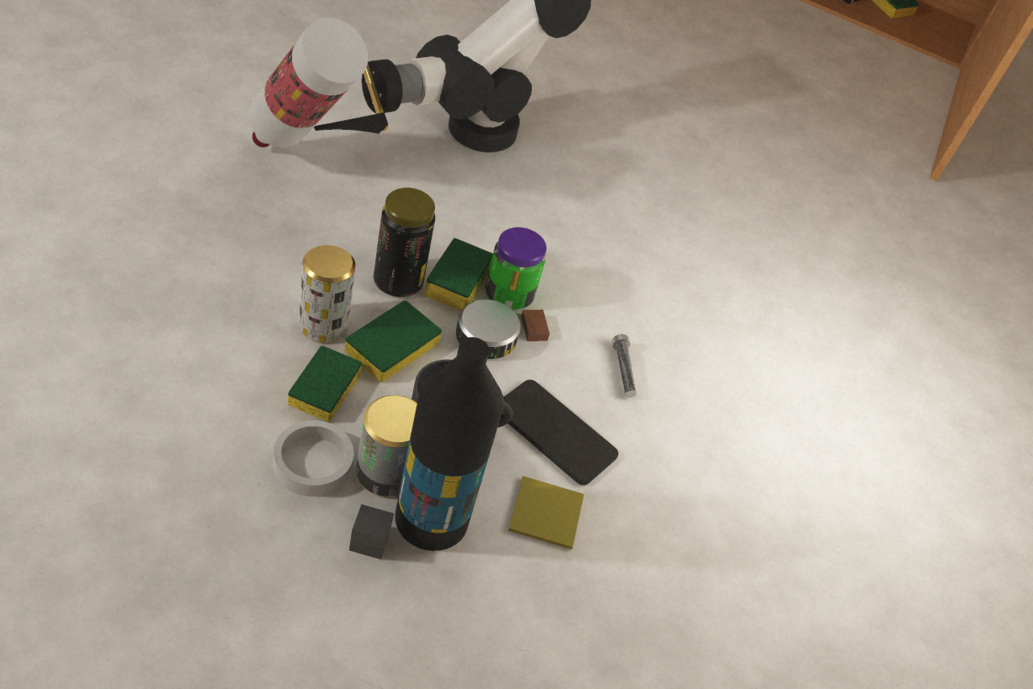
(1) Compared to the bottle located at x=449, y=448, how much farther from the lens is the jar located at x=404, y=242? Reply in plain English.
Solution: Around 0.32 metres deeper.
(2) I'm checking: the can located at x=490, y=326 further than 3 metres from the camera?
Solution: No
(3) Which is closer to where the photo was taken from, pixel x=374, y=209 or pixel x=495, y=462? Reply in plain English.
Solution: Looks like pixel x=495, y=462.
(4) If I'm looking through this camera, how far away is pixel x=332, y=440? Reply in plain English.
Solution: The camera is 1.33 metres from pixel x=332, y=440.
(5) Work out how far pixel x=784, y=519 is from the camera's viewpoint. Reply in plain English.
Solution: Maybe 1.39 metres.
